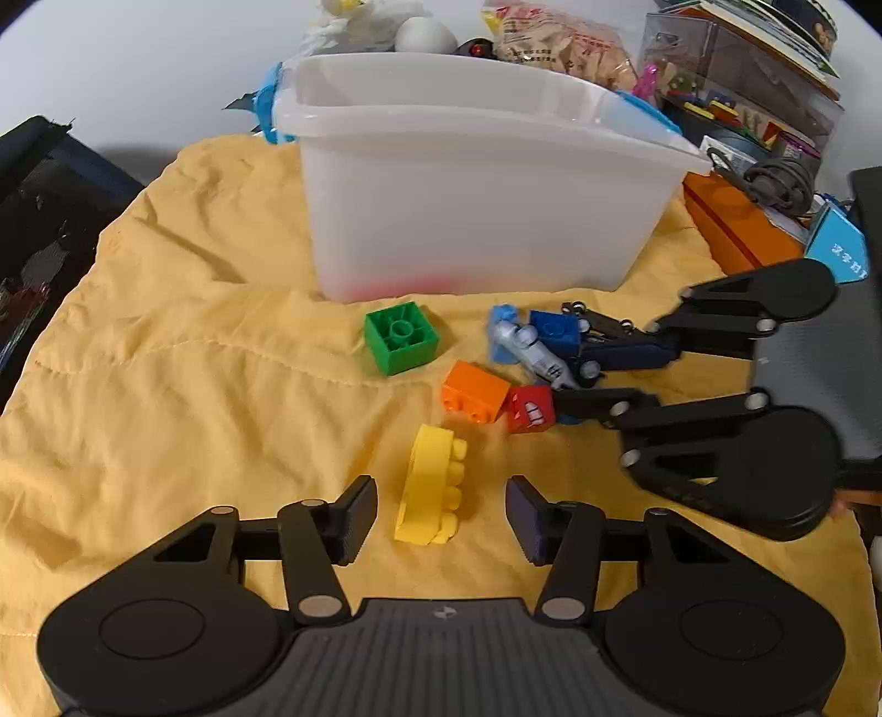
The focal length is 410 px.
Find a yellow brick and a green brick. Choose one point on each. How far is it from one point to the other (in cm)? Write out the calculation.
Yellow brick: pixel (429, 491), depth ≈ 17.2 cm
Green brick: pixel (402, 342), depth ≈ 23.0 cm
Difference in the image plane ≈ 7.2 cm
Depth difference = 23.0 − 17.2 = 5.8 cm
Distance = √(difference in the image plane² + depth difference²) = √(7.2² + 5.8²) = 9.2 cm
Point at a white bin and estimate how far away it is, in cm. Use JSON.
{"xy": [467, 219], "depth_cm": 22.9}
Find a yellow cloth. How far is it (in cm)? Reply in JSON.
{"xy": [192, 359], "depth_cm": 21.6}
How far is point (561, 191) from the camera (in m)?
0.221
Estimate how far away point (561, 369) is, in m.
0.215
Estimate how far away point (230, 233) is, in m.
0.295
